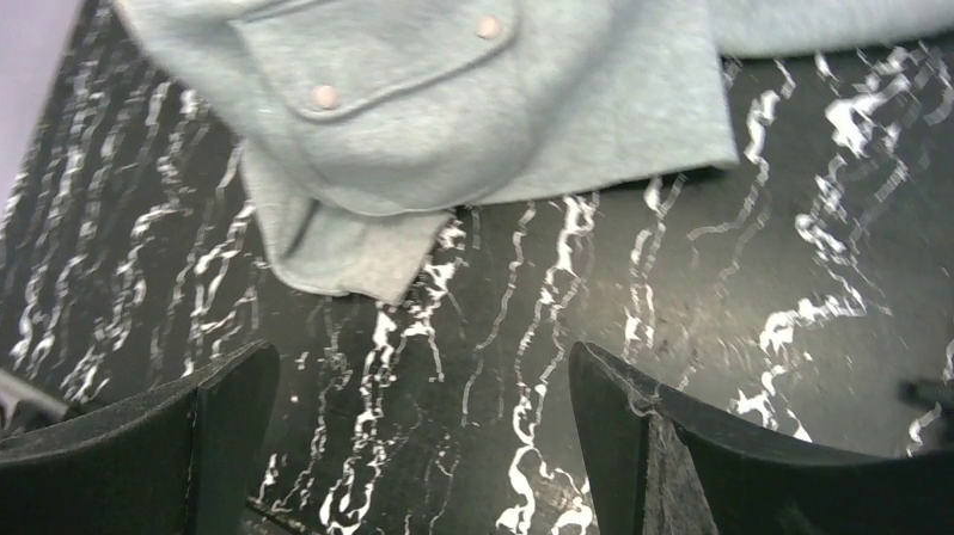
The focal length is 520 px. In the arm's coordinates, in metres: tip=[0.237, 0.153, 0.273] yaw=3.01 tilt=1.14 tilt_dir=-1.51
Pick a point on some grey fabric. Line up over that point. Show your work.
Grey fabric: pixel (564, 106)
Spot straight below the gripper: (566, 388)
Error right in the picture ~ 0.019 m
Error up in the picture ~ 0.197 m
Picture right, in the arm's axes = (cos(yaw), sin(yaw)) = (cos(3.01), sin(3.01)) = (-0.991, 0.131)
Picture up, in the arm's axes = (-sin(yaw), cos(yaw)) = (-0.131, -0.991)
Move = error right * picture right + error up * picture up = 0.019 * (-0.991, 0.131) + 0.197 * (-0.131, -0.991) = (-0.045, -0.193) m
New position = tip + move = (0.237, 0.153) + (-0.045, -0.193) = (0.192, -0.040) m
Length of the move = sqrt((-0.045)**2 + (-0.193)**2) = 0.198 m
Lined up before the move (within 0.02 m)? 0.198 >= 0.02, so no
